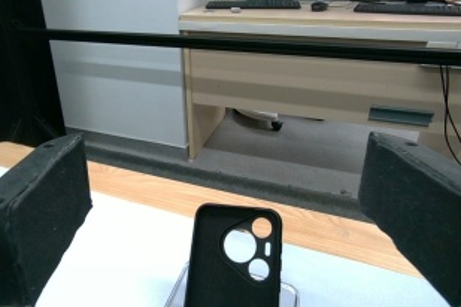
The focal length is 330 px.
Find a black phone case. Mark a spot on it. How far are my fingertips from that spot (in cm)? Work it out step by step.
Where the fingertips would meet: at (221, 146), depth: about 11.2 cm
Black phone case: at (221, 283), depth: about 27.7 cm
Ahead = object depth - fingertip depth = 27.7 - 11.2 = 16.5 cm
Right of the fingertips: about 1.3 cm
Down from the fingertips: about 12.8 cm
Total distance = sqrt(ahead^2 + right^2 + down^2) = sqrt(16.5^2 + 1.3^2 + 12.8^2) = 20.9 cm
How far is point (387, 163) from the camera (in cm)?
8.7
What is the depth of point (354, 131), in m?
1.97
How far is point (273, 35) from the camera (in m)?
1.25
